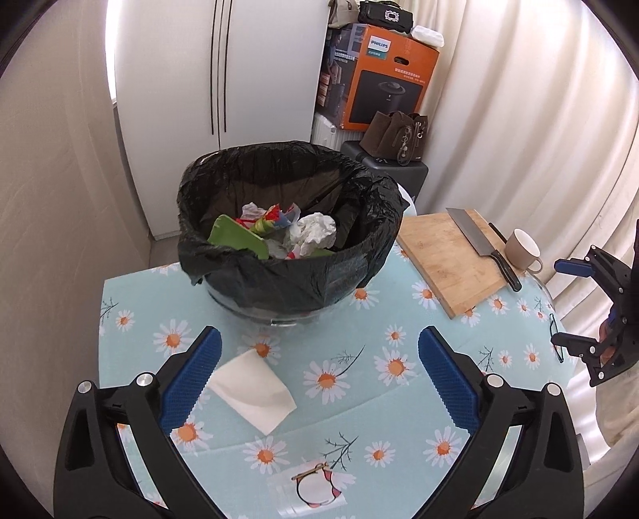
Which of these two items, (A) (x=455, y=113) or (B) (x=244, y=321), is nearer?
(B) (x=244, y=321)

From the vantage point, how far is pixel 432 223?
1.777ft

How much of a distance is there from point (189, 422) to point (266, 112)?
4.092 ft

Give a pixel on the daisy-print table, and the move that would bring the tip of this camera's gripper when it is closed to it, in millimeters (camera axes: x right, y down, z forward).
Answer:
(360,399), offset (56, 153, 158)

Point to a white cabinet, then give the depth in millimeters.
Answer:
(216, 100), 891 millimeters

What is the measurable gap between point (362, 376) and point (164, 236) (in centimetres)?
148.4

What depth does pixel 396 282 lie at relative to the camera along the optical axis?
43.1cm

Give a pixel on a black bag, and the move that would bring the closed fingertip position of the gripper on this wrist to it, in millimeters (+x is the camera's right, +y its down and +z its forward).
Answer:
[288, 240], offset (-41, -62, 199)

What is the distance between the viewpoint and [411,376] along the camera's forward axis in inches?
12.50

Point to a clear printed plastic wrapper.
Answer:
(316, 487)

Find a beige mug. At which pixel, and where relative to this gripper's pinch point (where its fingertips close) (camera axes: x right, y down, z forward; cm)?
(523, 250), offset (50.5, -5.9, 31.9)

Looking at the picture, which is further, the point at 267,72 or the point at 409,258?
the point at 267,72

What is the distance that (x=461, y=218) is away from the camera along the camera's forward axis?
1.895 ft

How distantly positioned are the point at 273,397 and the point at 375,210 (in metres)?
0.236

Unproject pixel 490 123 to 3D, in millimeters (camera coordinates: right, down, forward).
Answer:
(696, -552, 699)

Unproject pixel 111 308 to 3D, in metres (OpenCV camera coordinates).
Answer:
(-0.354, 0.082, 0.302)

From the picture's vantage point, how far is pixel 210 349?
97 mm

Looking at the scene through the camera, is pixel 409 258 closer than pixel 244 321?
No

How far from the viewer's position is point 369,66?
2.548 ft

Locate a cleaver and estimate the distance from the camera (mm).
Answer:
[479,240], 530 mm

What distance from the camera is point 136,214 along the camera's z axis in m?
1.042

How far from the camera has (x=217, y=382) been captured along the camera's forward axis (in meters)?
0.223

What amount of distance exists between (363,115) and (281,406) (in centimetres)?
113.8
